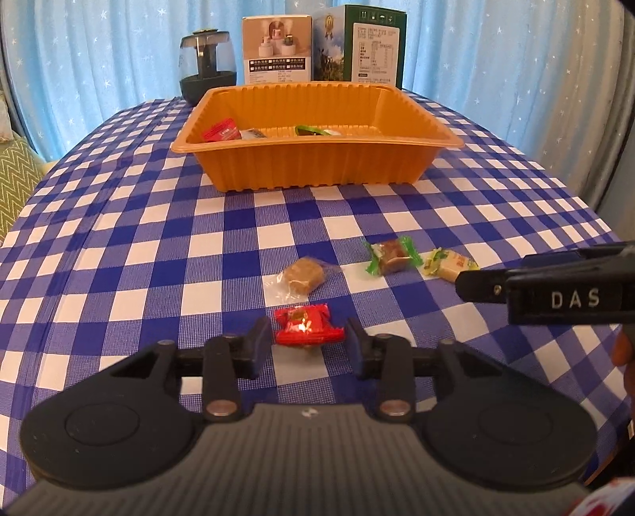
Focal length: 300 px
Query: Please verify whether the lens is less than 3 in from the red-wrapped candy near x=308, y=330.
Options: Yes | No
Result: No
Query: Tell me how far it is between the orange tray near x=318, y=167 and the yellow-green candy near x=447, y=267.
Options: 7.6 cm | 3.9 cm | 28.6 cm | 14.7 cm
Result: 14.7 cm
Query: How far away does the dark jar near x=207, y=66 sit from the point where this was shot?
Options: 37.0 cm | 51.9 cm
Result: 51.9 cm
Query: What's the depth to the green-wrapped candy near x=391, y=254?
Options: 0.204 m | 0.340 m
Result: 0.204 m
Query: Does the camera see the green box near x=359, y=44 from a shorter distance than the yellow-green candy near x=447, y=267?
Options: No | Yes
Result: No
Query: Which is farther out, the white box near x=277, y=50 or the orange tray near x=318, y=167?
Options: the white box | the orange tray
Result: the white box
